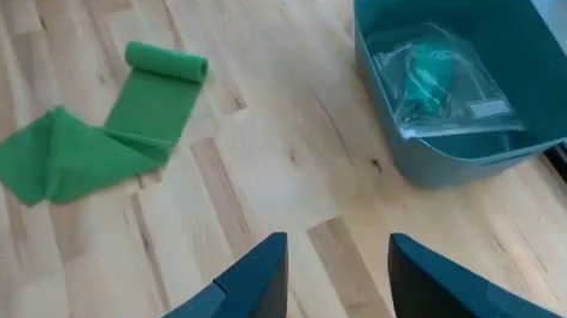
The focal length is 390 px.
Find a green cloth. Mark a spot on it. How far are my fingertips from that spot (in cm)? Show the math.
Where the fingertips would meet: at (341, 248), depth ≈ 10.9 cm
Green cloth: at (64, 158), depth ≈ 45.1 cm
Forward = object depth - fingertip depth = 45.1 - 10.9 = 34.2 cm
Right of the fingertips ≈ -29.0 cm
Down from the fingertips ≈ -4.6 cm
Total distance = sqrt(forward^2 + right^2 + down^2) = sqrt(34.2^2 + (-29.0)^2 + (-4.6)^2) = 45.1 cm
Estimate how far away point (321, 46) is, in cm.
54.4
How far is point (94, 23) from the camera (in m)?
0.553
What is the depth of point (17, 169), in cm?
46.4
